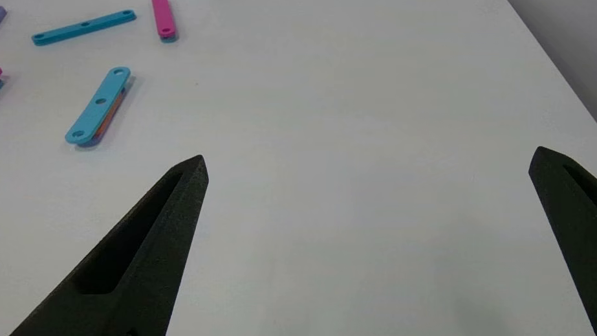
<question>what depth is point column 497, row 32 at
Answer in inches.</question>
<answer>20 in</answer>
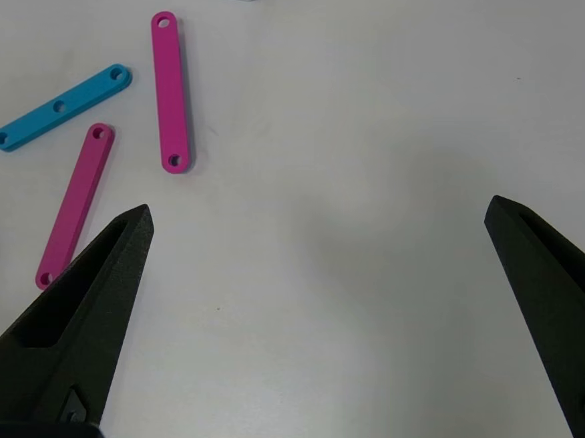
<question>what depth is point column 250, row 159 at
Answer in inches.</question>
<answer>12 in</answer>
